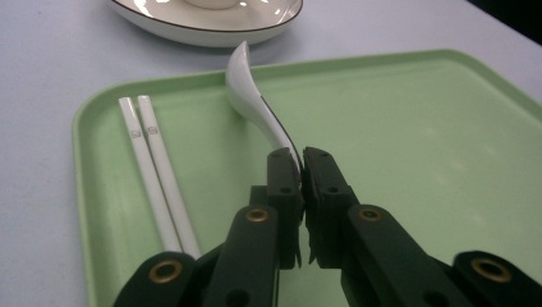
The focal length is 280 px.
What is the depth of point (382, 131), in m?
0.20
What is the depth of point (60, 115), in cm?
15.6
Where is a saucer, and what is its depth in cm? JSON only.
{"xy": [256, 19], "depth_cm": 26.1}
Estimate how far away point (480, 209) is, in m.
0.18
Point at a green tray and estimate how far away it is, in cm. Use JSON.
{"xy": [426, 125], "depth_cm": 22.1}
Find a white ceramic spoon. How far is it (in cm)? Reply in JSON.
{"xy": [247, 101], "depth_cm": 14.3}
